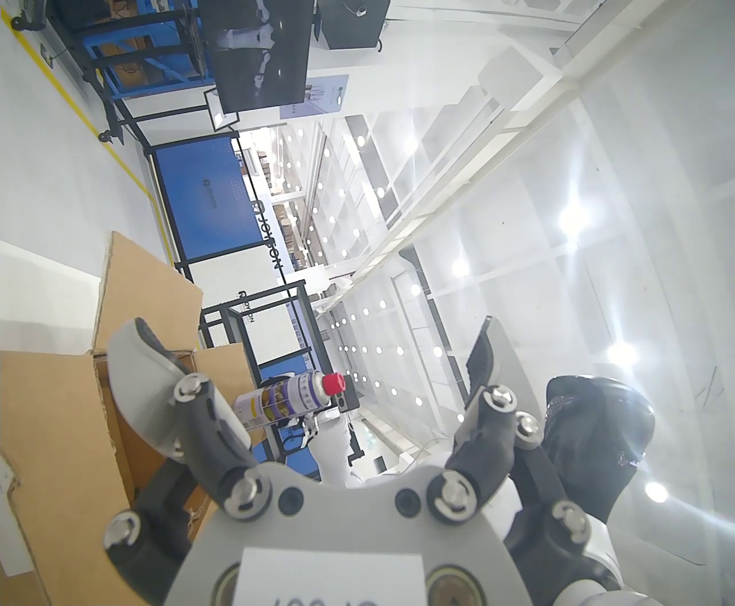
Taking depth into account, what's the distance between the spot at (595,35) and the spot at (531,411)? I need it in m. That's roughly 6.07m.
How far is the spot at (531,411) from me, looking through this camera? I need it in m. 0.09m.
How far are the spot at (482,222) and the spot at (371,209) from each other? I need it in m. Estimated: 2.32m.
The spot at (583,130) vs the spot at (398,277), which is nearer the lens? Pretty sure it's the spot at (583,130).
